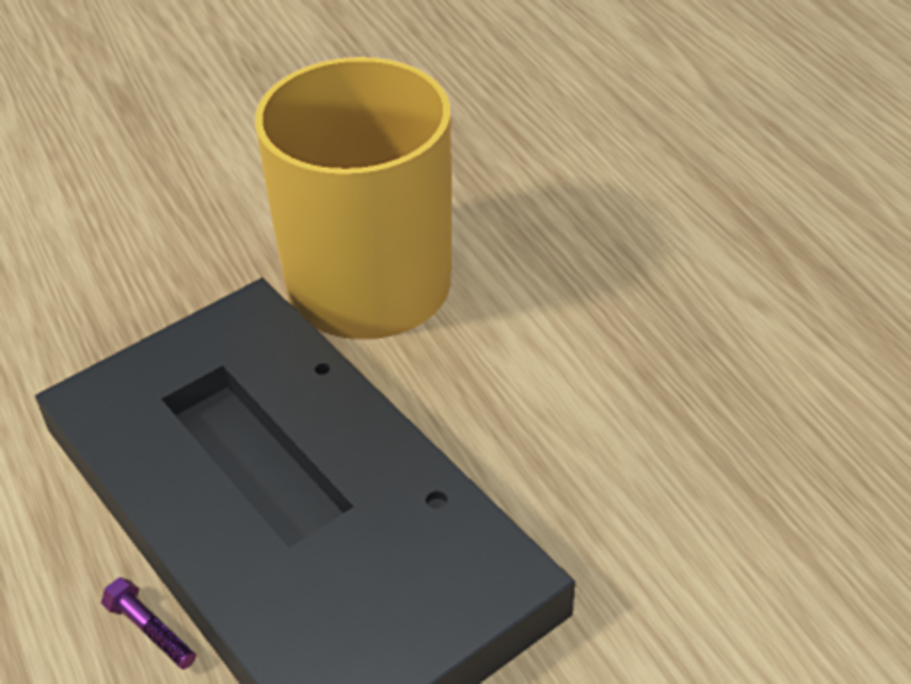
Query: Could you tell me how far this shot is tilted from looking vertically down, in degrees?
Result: 44
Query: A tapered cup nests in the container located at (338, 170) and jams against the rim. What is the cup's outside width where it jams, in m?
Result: 0.049
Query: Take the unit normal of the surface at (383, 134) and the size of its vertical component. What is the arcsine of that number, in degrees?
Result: 1
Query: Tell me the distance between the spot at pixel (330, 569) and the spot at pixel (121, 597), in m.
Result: 0.051
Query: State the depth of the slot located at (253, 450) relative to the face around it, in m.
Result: 0.009
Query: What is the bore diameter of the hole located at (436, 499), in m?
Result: 0.005
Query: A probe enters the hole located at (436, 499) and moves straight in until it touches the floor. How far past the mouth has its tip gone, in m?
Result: 0.003
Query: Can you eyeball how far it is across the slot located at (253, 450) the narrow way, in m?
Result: 0.019
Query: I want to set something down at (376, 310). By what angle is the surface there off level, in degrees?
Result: 88
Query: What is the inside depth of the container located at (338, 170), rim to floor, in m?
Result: 0.060
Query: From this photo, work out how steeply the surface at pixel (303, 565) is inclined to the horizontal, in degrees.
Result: 0
